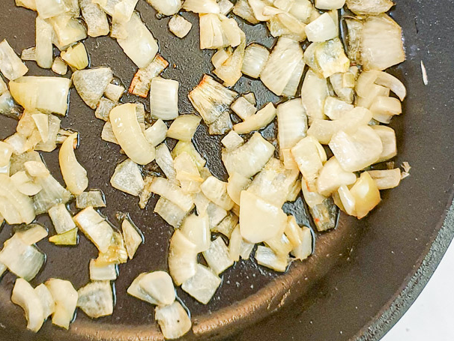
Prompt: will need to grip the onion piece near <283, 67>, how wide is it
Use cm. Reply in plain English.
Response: Edge to edge, the onion piece near <283, 67> spans 1.6 cm.

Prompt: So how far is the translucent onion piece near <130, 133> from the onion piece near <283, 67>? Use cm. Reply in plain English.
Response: In the real scene, the translucent onion piece near <130, 133> and the onion piece near <283, 67> are separated by 6.9 cm, point to point.

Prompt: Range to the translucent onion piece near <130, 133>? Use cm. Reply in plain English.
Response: The distance between the lens and the translucent onion piece near <130, 133> is 42.8 cm.

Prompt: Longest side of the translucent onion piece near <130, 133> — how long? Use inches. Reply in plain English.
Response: Tip to tip, the translucent onion piece near <130, 133> measures about 1.0 in.

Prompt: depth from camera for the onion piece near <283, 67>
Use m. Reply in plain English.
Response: The onion piece near <283, 67> sits 0.437 m from the camera.

